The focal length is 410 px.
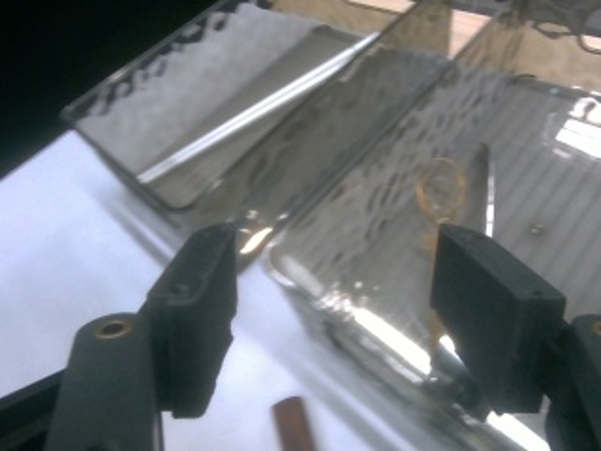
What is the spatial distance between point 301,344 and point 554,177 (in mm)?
189

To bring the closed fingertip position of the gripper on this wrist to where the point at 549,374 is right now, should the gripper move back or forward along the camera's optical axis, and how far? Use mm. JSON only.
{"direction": "back", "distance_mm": 43}

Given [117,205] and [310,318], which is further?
[117,205]

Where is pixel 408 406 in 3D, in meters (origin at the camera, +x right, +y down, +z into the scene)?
(0.051, 0.086, 0.194)

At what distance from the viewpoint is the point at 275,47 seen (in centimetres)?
39.2

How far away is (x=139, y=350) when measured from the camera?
0.061m

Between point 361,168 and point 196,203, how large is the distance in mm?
86

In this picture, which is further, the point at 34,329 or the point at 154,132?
the point at 154,132

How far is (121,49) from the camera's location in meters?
0.451

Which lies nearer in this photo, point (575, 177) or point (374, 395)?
point (374, 395)

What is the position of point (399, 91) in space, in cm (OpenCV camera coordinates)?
(7.3, -9.9, 30.1)

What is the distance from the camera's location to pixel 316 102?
0.781 feet

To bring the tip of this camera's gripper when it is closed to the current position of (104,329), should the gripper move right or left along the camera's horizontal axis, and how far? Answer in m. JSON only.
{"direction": "left", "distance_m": 0.040}

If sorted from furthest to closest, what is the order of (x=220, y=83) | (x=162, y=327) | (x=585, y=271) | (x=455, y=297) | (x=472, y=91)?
(x=220, y=83)
(x=472, y=91)
(x=585, y=271)
(x=455, y=297)
(x=162, y=327)

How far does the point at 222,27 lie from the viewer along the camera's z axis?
0.341 m

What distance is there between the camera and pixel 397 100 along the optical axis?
30.7 cm

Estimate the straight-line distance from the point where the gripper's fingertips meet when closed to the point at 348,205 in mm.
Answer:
106

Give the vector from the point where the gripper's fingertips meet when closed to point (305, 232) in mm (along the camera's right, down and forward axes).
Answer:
(-6, -3, 82)

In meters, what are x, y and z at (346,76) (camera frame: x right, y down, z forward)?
(0.028, -0.091, 0.247)

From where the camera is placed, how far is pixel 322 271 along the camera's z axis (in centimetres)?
22.6

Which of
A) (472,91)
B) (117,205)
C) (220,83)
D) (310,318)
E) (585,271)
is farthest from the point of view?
(220,83)

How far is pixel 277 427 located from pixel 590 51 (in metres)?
0.309

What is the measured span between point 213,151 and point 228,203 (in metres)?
0.128

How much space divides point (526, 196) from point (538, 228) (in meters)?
0.024

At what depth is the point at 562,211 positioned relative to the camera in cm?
24.3

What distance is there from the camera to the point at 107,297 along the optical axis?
27.9 centimetres
